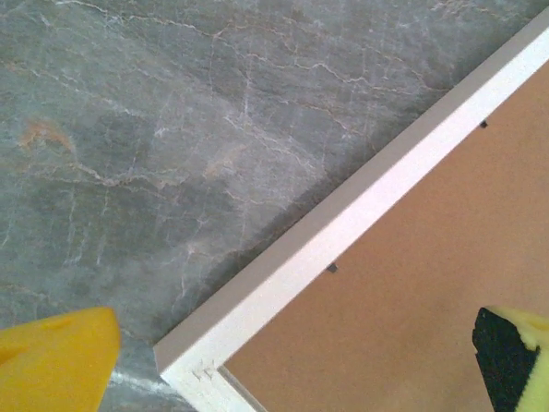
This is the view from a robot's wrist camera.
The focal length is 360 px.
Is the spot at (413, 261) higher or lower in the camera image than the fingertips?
Higher
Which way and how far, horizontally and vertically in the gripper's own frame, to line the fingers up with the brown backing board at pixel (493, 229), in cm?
13.3cm right, 5.7cm down
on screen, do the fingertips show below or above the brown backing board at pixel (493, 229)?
Below
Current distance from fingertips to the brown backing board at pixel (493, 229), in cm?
About 20.2cm
